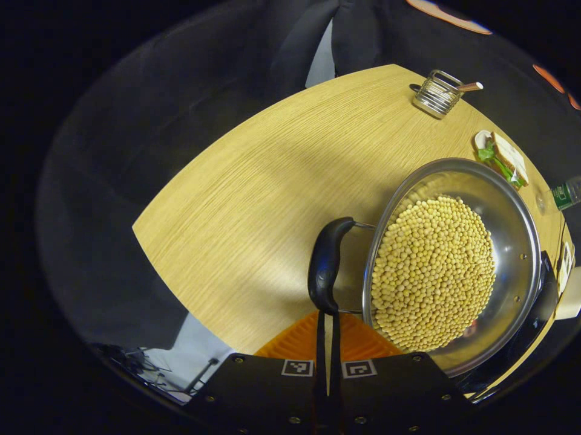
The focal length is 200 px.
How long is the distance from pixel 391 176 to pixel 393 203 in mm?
108

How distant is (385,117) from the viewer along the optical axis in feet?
0.820

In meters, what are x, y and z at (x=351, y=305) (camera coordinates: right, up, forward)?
(0.060, -0.103, 0.173)

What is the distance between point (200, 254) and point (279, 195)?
11.8 centimetres

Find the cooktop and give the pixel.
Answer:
(536, 313)

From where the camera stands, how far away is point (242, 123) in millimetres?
257

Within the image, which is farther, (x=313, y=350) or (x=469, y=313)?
(x=469, y=313)

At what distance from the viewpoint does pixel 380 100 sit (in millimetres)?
268

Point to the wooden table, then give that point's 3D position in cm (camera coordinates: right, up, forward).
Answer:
(252, 199), at (-4.4, 2.3, 21.4)

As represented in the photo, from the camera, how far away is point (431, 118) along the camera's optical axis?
0.249 m

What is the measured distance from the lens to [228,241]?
0.660 feet

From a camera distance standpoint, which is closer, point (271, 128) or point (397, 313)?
point (397, 313)

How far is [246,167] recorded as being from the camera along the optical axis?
0.750ft

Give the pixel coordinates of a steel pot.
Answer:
(511, 242)

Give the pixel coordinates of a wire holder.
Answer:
[436,94]

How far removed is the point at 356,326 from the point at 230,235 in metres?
0.158

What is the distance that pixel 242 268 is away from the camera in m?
0.192

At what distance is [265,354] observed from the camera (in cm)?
7.7

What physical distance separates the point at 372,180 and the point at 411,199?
55 millimetres

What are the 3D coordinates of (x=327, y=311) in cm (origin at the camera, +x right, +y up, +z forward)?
(2.5, -7.8, 12.4)
